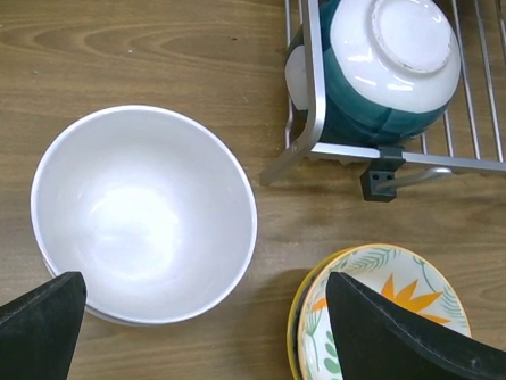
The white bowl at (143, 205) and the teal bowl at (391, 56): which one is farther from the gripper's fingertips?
the teal bowl
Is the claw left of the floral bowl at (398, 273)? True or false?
true
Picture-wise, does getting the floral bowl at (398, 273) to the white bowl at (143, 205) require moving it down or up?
up
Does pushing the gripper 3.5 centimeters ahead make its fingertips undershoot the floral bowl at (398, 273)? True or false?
true
